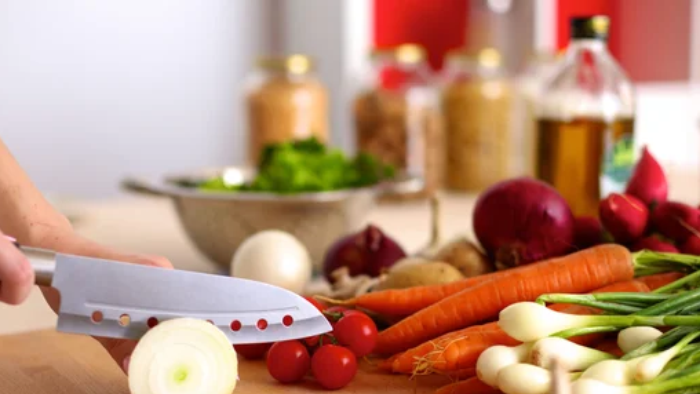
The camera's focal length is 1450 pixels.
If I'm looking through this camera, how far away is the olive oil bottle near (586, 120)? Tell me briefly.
The camera is 1.41 meters from the olive oil bottle near (586, 120).
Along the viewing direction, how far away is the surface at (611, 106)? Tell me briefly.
I'd say 1.40 meters.
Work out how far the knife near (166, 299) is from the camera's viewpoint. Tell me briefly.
0.95 meters.
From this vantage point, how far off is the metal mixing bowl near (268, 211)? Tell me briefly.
1.33 meters from the camera.
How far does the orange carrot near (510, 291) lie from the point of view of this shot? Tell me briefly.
Somewhere near 1.06 meters.
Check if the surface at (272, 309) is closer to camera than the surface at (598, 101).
Yes.
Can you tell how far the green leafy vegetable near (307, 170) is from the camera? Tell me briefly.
I'd estimate 1.43 meters.
